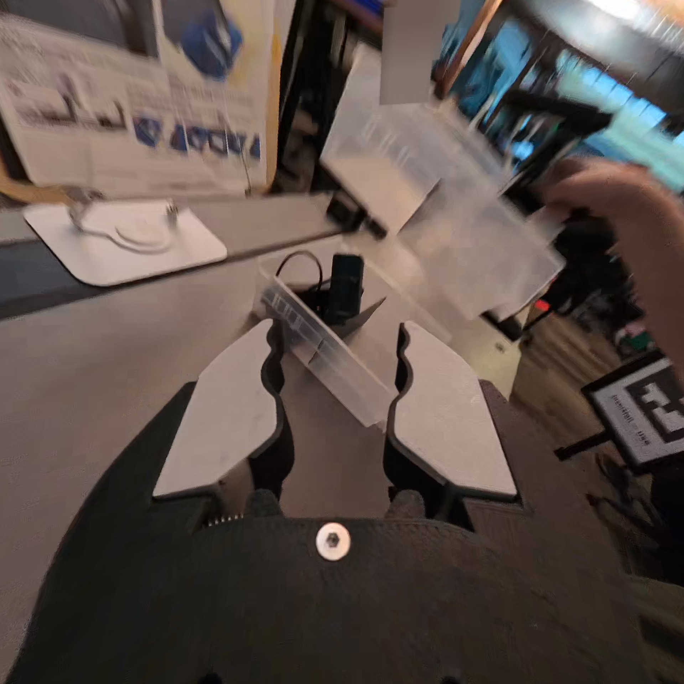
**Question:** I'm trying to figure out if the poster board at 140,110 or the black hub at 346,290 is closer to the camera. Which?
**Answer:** poster board

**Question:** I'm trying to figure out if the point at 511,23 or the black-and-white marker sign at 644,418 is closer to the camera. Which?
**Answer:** black-and-white marker sign at 644,418

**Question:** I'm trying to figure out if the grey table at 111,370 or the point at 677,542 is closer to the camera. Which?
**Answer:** grey table at 111,370

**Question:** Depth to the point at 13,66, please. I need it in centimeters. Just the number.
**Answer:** 22.3

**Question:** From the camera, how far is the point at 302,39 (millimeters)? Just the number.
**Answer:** 2147

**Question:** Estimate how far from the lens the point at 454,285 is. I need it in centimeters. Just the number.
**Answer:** 31.6

